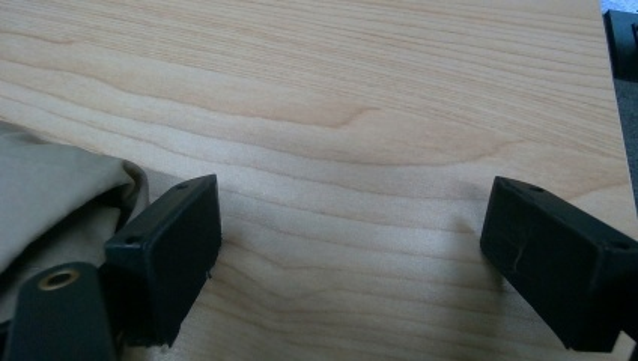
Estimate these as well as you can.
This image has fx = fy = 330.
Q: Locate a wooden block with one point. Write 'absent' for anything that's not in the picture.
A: absent
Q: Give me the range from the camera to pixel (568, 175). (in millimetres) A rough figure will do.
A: 112
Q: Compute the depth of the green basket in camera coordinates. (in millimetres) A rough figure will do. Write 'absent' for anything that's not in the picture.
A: absent
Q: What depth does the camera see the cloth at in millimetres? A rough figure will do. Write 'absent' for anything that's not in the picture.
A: 73
